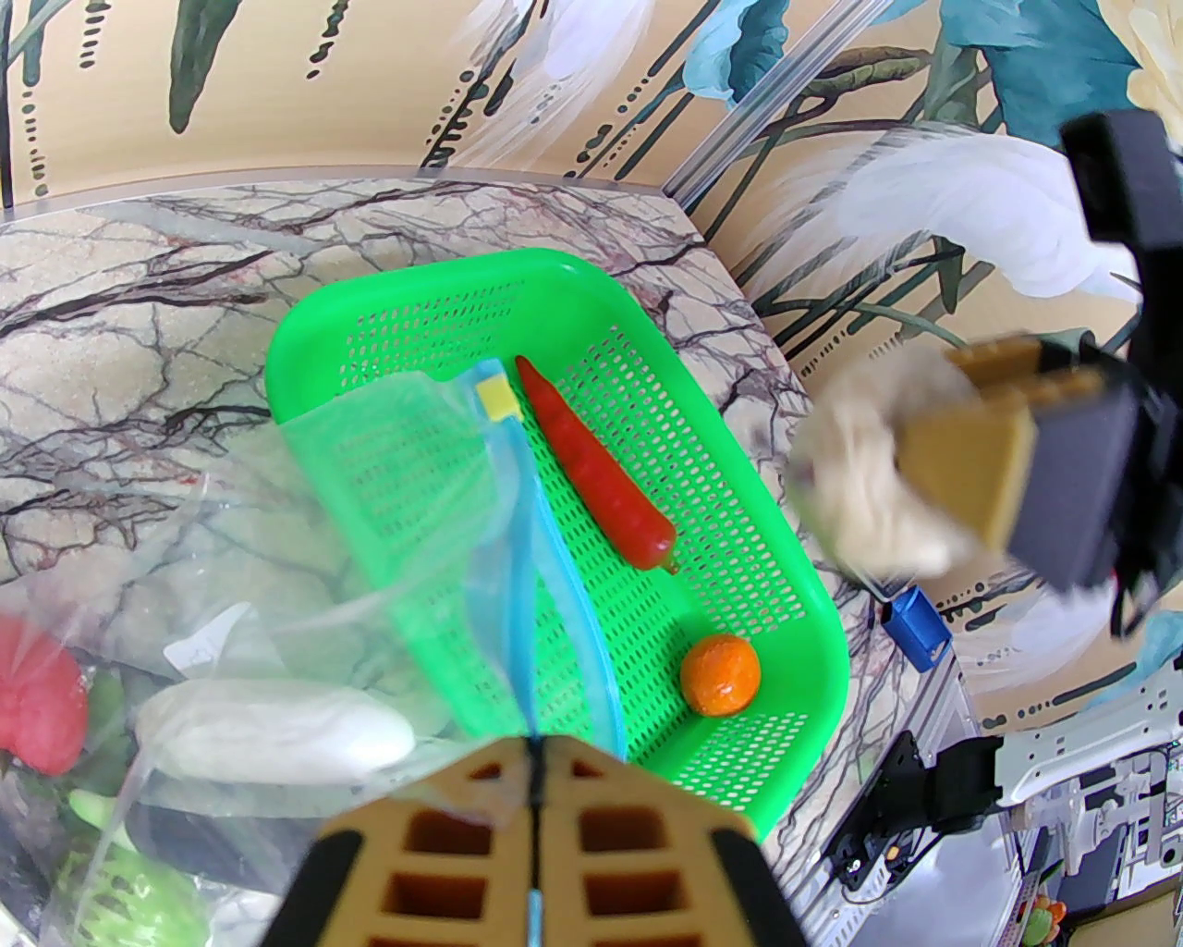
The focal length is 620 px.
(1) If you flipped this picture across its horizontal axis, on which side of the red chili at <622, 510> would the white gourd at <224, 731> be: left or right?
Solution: Left
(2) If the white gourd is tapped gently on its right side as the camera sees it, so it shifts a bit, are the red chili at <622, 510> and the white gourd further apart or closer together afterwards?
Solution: Further apart
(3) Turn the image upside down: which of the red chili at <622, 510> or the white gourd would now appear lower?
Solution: The red chili
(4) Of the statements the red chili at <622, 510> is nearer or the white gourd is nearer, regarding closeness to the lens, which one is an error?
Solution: The red chili is nearer
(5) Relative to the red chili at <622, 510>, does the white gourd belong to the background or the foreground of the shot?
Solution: The foreground
